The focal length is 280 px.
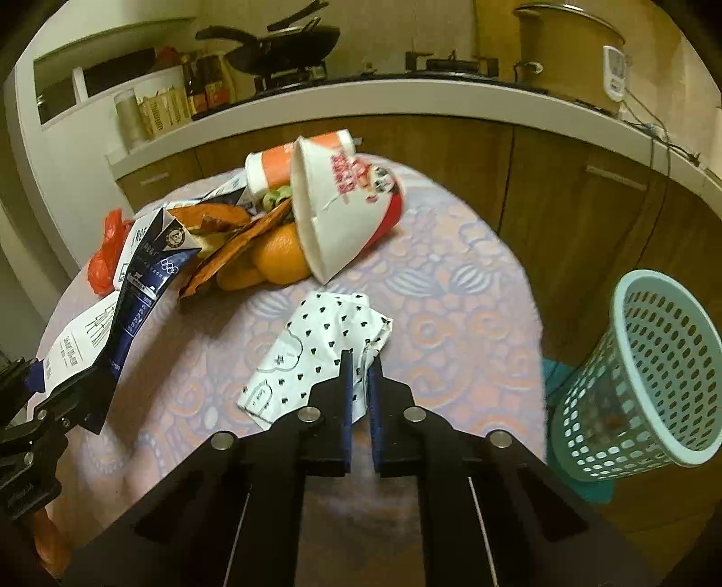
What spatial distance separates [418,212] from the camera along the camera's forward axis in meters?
0.240

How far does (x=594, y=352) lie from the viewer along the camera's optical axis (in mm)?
272

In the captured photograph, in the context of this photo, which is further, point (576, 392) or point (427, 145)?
point (427, 145)

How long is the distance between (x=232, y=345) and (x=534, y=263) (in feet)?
1.688

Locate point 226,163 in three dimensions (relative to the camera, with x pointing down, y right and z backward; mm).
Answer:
(-261, -267, -464)

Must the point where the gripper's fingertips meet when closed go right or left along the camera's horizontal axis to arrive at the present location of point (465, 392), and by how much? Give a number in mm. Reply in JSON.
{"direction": "right", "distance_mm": 52}

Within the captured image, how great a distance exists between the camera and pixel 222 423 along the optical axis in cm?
12.9

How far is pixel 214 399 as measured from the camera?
140 mm

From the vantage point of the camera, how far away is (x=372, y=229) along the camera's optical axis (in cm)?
18.7

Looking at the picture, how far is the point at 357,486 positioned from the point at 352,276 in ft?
0.440

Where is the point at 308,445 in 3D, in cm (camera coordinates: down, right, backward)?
(4.2, -1.5, -6.9)

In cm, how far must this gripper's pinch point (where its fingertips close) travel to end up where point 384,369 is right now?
1.9

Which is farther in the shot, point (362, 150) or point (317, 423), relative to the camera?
point (362, 150)

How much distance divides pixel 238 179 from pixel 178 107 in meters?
0.757

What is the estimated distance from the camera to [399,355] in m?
0.148

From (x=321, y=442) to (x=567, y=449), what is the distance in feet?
1.352

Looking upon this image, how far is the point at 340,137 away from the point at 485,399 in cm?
27.8

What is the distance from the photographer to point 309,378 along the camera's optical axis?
0.135 metres

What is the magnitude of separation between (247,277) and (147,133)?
81.8 centimetres

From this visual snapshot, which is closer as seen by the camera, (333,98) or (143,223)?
(143,223)

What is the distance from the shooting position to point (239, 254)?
0.516 ft

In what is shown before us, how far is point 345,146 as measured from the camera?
10.51 inches

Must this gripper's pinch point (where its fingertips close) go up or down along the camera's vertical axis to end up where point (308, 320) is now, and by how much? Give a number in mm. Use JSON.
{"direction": "up", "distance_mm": 22}

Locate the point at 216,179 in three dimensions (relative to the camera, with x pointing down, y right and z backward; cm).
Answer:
(-18.4, -23.0, -37.5)

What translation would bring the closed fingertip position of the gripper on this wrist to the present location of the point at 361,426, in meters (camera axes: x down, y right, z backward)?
(0.027, -0.001, 0.005)

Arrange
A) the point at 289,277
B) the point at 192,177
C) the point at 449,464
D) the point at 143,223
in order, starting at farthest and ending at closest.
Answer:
the point at 192,177, the point at 289,277, the point at 143,223, the point at 449,464

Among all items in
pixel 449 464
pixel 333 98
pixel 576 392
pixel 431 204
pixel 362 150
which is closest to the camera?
pixel 449 464
